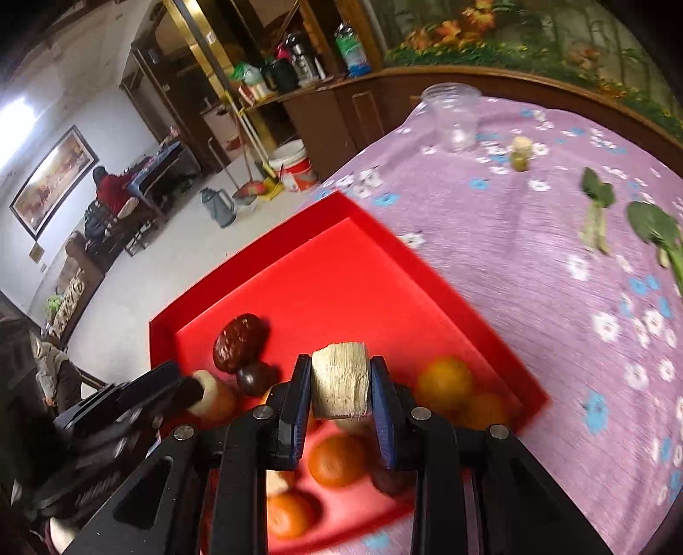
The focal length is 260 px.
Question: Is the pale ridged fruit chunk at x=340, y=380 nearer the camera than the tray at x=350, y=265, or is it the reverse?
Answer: the pale ridged fruit chunk

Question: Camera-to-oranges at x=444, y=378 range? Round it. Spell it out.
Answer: twelve centimetres

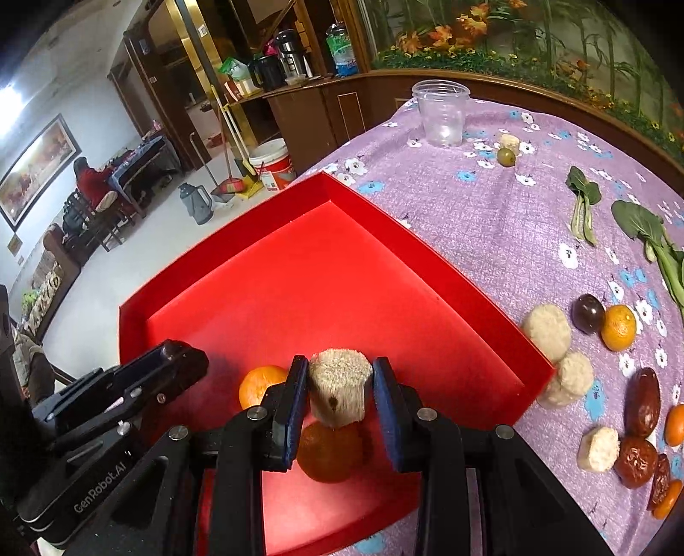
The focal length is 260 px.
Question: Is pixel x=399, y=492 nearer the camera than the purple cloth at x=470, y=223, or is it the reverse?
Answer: pixel x=399, y=492

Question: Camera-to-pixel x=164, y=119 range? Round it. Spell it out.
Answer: two hundred twenty-one centimetres

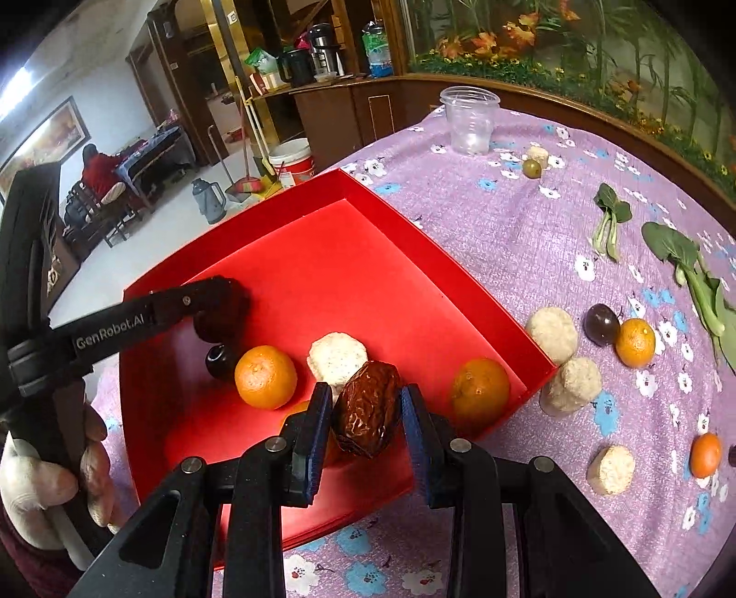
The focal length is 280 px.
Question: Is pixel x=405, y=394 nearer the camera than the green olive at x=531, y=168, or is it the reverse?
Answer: pixel x=405, y=394

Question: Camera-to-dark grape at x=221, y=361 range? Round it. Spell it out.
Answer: fifteen centimetres

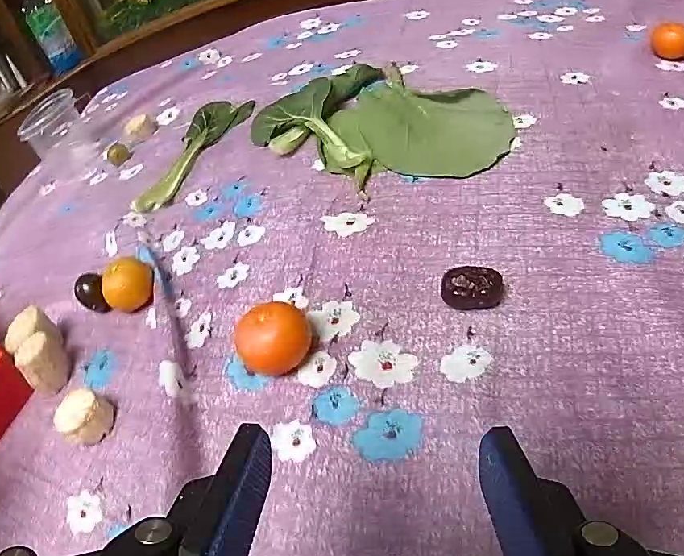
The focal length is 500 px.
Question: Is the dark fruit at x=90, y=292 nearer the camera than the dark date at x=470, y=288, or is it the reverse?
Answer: the dark date

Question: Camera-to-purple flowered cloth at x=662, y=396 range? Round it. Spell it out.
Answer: fifteen centimetres

